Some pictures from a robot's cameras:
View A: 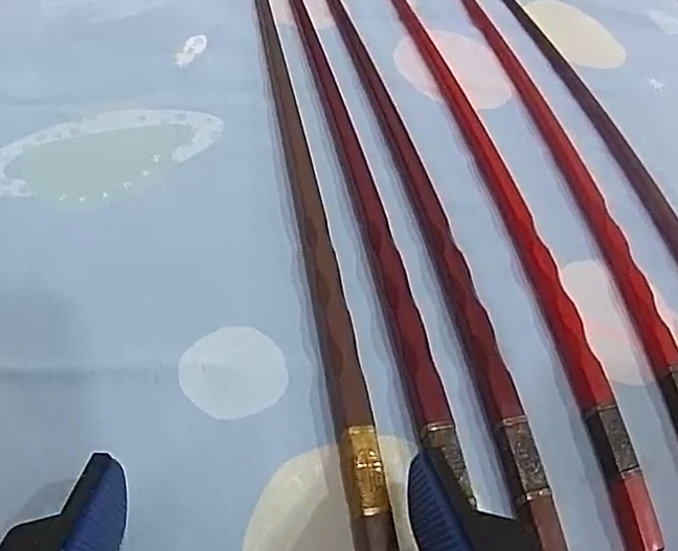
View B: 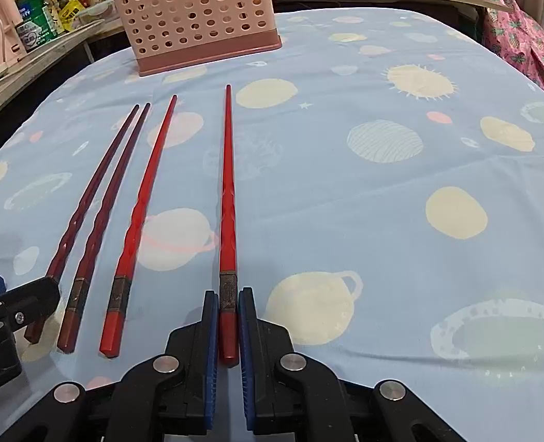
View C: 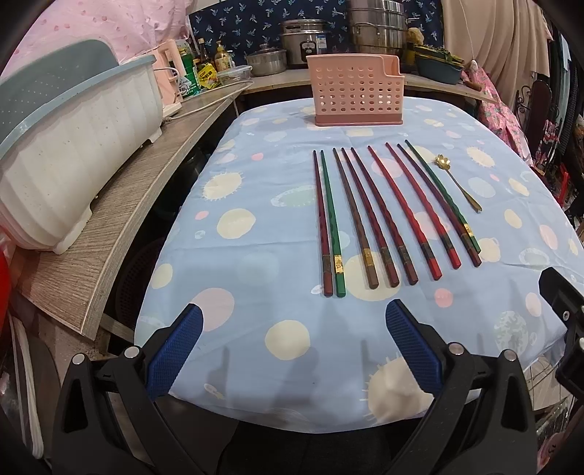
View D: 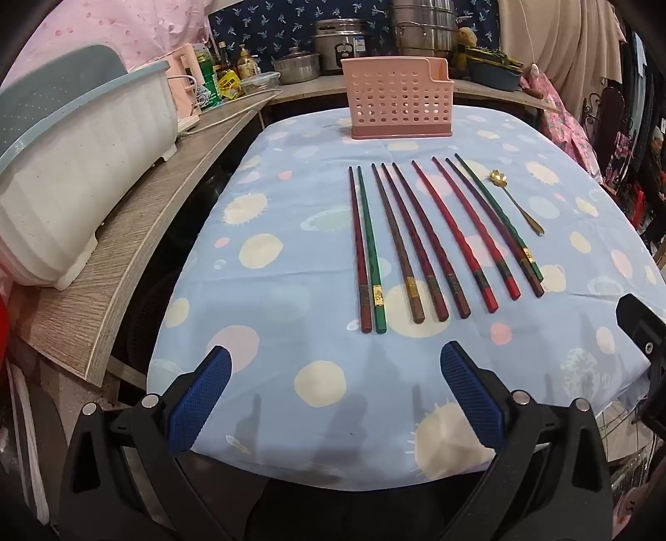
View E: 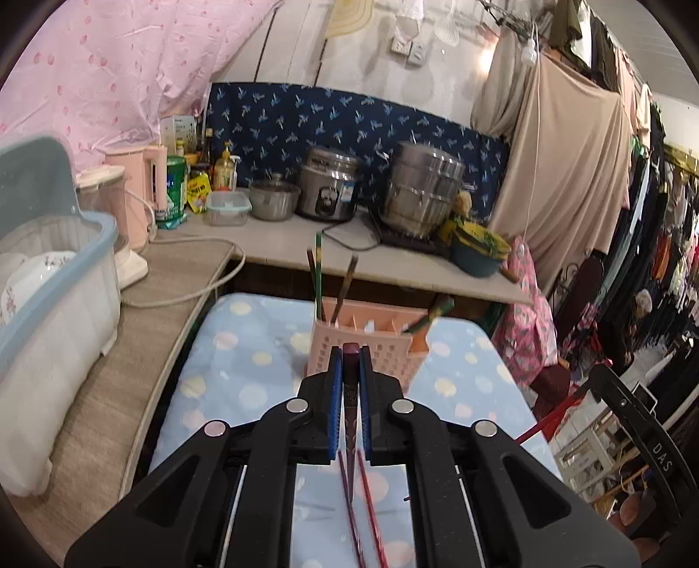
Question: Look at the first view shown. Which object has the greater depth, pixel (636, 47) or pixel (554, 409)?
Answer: Pixel (636, 47).

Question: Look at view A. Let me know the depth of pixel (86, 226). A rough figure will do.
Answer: Around 6 inches.

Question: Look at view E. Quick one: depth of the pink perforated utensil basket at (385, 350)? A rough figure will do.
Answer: Around 15 inches.

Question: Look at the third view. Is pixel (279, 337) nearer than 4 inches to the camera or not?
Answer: No.

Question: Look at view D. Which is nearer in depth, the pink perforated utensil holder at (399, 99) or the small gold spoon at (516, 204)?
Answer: The small gold spoon.

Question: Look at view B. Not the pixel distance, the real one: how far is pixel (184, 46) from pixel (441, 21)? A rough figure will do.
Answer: Around 30 inches.

